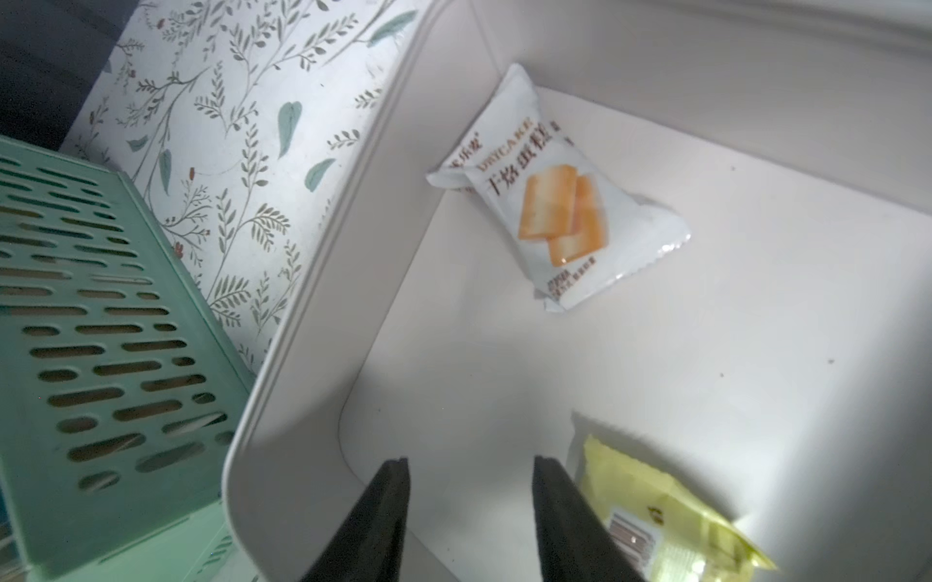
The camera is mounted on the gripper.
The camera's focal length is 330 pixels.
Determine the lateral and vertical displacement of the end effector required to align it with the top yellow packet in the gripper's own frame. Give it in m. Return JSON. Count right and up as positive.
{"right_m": 0.066, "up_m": -0.023}
